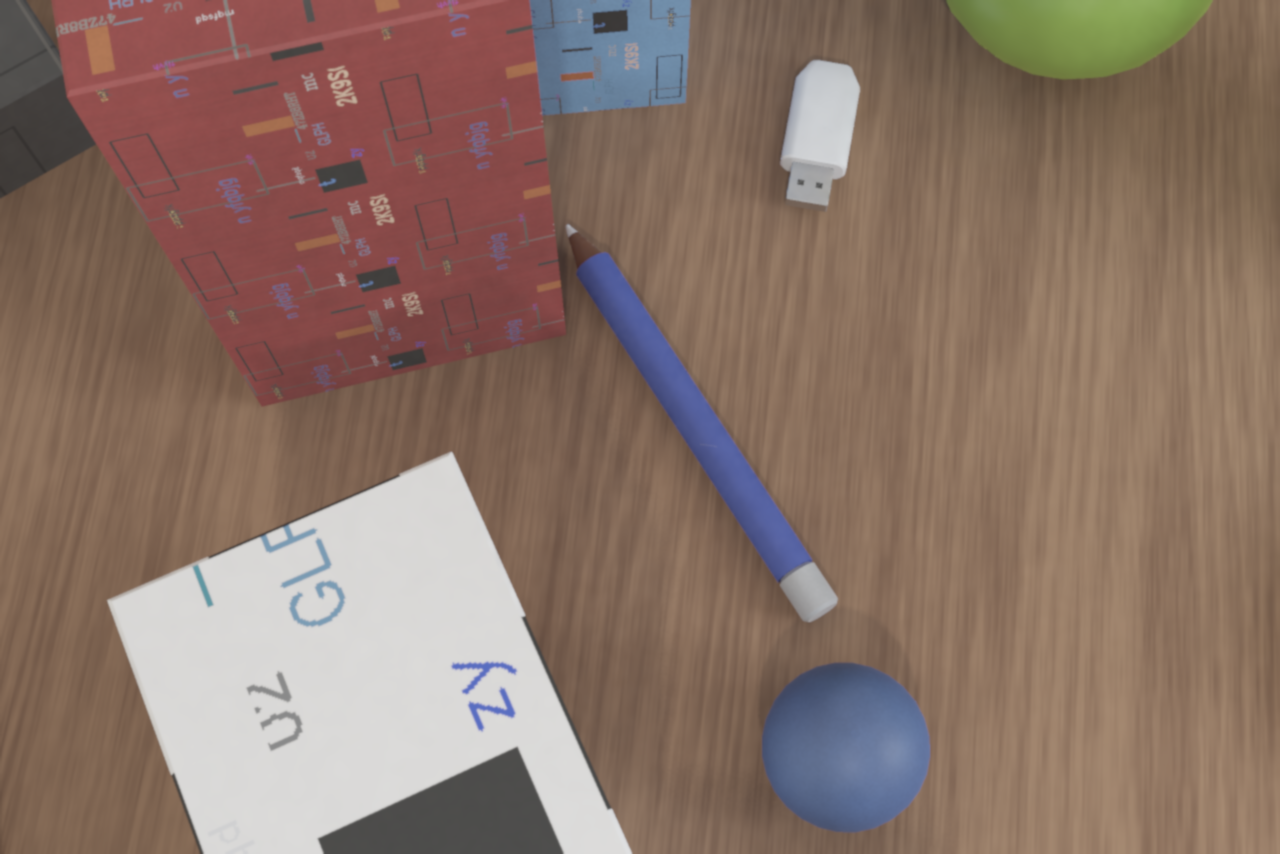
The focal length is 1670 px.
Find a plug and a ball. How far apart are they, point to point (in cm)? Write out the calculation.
Plug: at (819, 132), depth ~ 47.7 cm
Ball: at (845, 747), depth ~ 38.9 cm
Gap in the image plane ~ 15.9 cm
Depth gap = 47.7 - 38.9 = 8.8 cm
Distance = sqrt(gap in the image plane**2 + depth gap**2) = sqrt(15.9**2 + 8.8**2) = 18.2 cm
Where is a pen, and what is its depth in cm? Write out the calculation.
Pixel: (702, 431)
Opposite edges: (565, 226), (823, 614)
Size in the image = sqrt((823 - 565)**2 + (614 - 226)**2) = 466 px
True size ~ 13.1 cm
Distance from the camera = focal length * true size / size in the image = 1670 * 13.1 / 466 = 46.9 cm
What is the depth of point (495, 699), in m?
0.281
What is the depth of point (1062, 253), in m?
0.475
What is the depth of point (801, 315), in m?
0.469
